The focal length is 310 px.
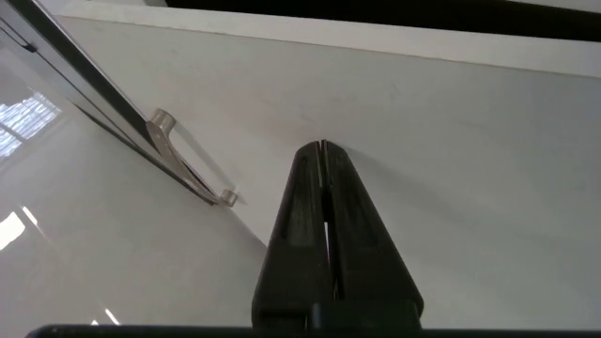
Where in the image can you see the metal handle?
(169, 150)

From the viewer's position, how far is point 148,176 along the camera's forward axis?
3.613 ft

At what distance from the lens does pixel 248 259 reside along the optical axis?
2.821 ft

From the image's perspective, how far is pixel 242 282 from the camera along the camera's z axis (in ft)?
2.731

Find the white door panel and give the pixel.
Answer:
(450,141)
